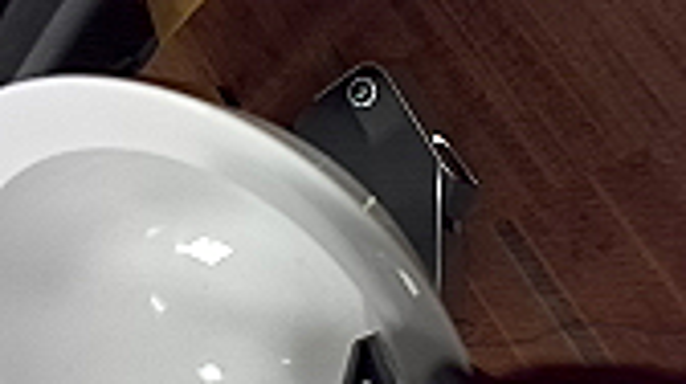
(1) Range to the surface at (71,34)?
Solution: 28.3 cm
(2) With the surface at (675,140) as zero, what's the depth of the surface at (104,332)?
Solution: -57.1 cm
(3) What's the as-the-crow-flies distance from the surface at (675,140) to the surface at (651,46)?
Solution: 19.4 cm
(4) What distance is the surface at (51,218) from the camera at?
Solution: 16.3 cm
